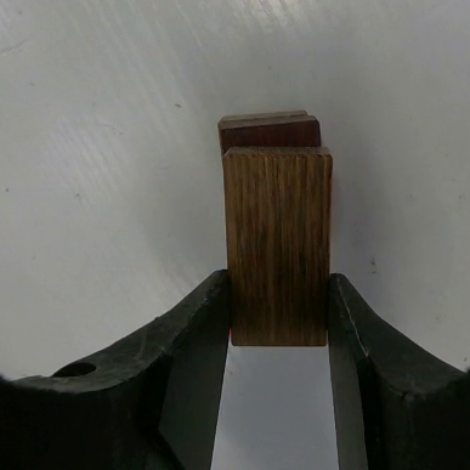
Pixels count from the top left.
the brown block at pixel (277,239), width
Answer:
1.1 in
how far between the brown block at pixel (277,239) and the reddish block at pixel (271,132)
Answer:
1.3 in
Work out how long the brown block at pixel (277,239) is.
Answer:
2.3 in
